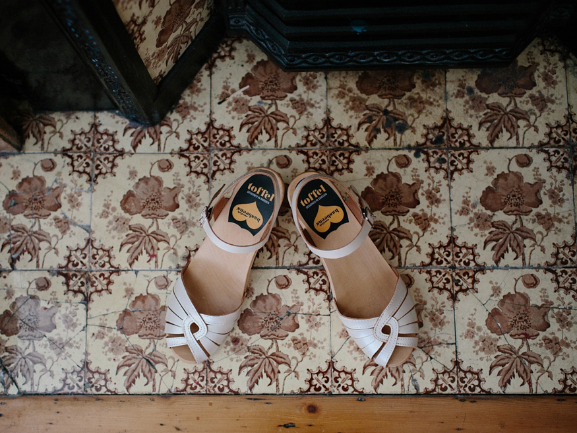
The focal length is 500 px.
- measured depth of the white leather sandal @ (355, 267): 62 cm.
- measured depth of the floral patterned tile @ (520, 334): 63 cm.
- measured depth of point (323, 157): 66 cm.
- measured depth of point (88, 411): 64 cm.
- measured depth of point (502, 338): 63 cm.
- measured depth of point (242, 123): 67 cm.
